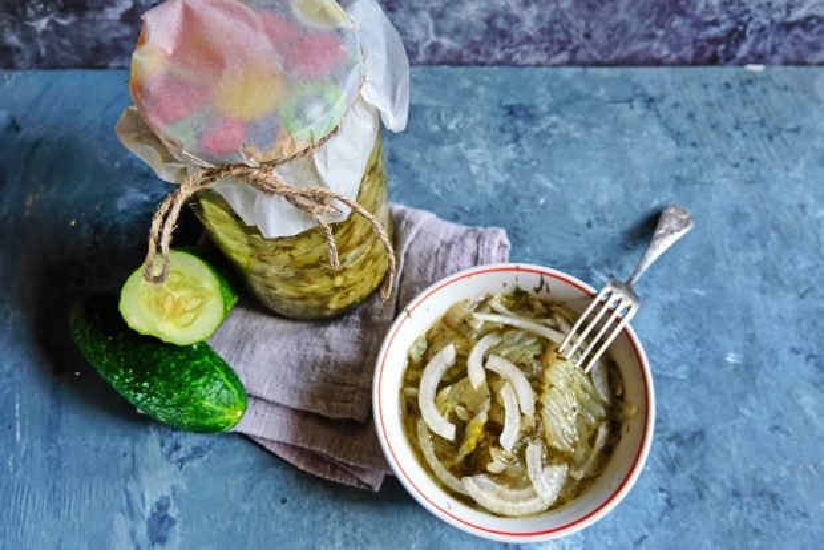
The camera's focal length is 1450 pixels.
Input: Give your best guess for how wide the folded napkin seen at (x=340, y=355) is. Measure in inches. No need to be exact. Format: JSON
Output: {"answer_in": 6}
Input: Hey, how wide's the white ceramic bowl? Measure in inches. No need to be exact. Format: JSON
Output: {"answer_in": 6}
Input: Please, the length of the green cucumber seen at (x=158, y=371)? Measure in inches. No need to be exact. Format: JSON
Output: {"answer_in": 4}
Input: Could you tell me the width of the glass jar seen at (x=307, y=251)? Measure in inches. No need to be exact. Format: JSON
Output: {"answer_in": 4}
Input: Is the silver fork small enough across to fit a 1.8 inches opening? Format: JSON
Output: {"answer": true}
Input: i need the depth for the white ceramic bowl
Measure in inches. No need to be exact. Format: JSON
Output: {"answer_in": 28}
